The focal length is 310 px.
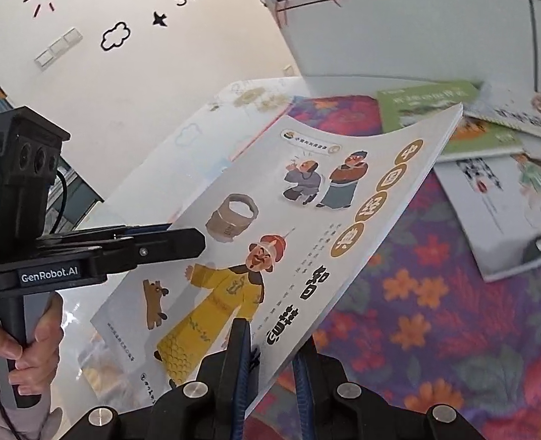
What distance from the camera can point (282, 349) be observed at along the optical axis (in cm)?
10.9

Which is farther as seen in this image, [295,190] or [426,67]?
[426,67]

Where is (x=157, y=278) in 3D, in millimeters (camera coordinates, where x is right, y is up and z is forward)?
(-74, -38, 193)

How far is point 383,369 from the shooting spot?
20.2cm

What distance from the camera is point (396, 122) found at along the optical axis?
1.206 feet

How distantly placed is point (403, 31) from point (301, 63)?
26.1 cm

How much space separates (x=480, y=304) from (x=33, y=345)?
333 millimetres

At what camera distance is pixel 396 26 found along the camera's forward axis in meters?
0.412

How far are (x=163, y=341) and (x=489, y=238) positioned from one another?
0.266m

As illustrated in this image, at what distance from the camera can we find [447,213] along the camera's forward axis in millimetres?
263

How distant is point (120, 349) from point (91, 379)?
9.38 inches

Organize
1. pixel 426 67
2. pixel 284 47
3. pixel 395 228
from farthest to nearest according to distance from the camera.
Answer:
pixel 284 47 > pixel 426 67 > pixel 395 228

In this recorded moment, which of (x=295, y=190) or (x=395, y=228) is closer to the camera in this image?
(x=295, y=190)

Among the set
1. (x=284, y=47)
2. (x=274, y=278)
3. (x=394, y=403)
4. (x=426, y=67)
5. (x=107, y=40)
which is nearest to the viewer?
(x=274, y=278)

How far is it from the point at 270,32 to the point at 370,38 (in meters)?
1.636

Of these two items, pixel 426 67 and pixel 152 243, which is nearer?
pixel 152 243

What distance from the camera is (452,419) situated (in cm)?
5.7

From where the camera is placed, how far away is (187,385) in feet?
0.246

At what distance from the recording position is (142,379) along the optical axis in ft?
0.503

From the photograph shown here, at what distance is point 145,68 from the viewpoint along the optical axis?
137.5cm

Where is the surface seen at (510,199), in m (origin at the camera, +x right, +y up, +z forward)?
(0.228, 0.025, 0.231)

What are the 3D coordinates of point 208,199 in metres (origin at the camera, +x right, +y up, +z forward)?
(-0.044, 0.015, 0.222)

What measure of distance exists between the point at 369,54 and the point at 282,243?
1.631 ft
